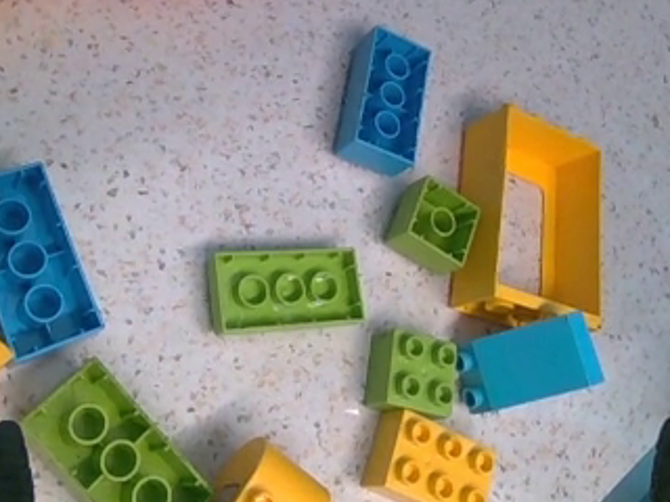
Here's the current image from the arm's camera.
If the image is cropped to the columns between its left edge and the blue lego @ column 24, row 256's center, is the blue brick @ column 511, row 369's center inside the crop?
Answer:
no
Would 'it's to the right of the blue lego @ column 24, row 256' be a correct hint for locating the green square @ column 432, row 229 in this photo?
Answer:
yes
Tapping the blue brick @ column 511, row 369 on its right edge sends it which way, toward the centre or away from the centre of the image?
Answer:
toward the centre
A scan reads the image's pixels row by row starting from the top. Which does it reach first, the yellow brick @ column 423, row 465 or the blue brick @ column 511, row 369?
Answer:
the blue brick
